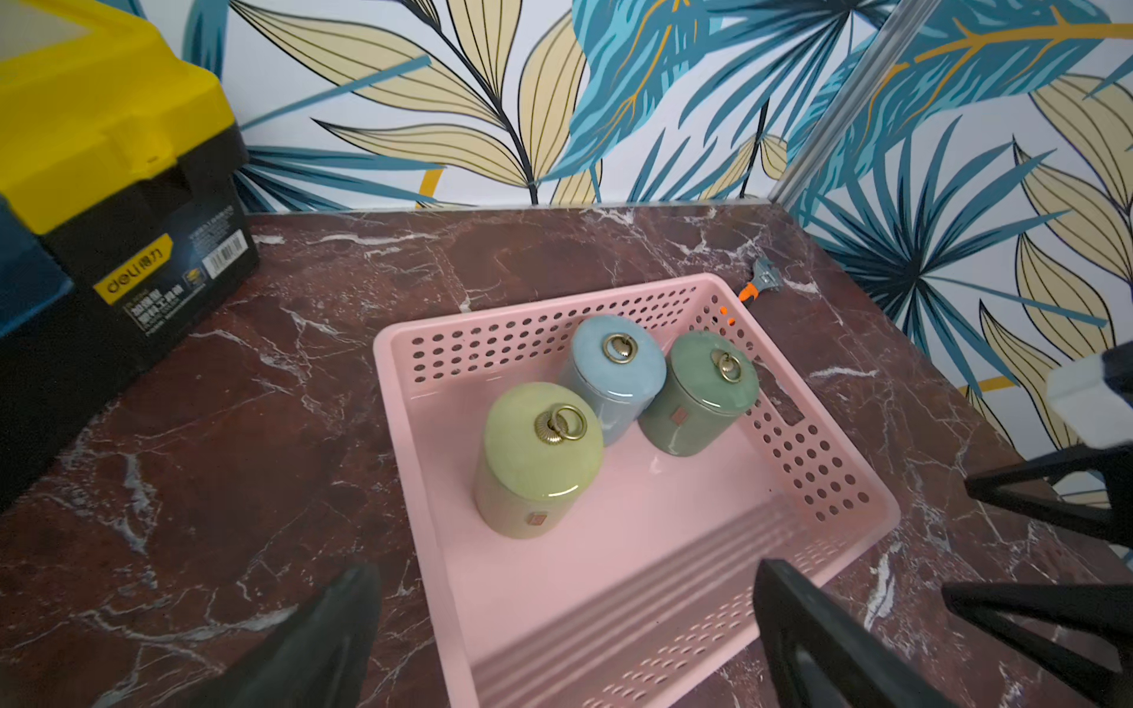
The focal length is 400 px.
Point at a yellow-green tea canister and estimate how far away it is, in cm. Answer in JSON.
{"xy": [540, 455], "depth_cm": 24.2}
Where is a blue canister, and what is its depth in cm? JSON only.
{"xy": [615, 364], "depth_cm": 29.8}
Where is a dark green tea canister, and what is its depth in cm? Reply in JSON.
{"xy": [710, 389], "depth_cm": 31.7}
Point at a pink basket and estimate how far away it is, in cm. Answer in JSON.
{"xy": [595, 615], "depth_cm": 28.5}
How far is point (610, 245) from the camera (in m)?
0.547
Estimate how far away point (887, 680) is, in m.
0.060
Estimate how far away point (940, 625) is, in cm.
35.3
